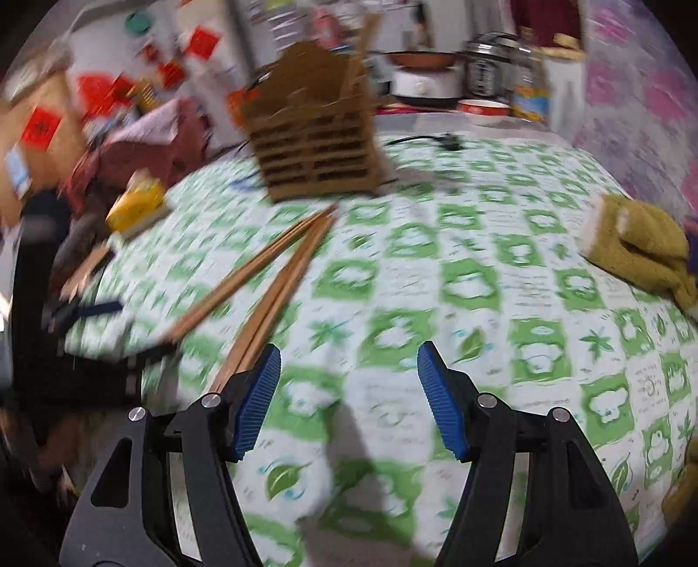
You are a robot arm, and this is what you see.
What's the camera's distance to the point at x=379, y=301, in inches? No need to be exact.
7 in

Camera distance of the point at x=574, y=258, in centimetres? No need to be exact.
17 cm

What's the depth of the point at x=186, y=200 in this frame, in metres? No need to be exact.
0.43 m

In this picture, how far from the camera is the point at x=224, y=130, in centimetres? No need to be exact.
222 cm

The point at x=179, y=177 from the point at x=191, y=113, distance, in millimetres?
506 mm

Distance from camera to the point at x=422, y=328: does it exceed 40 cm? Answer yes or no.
no

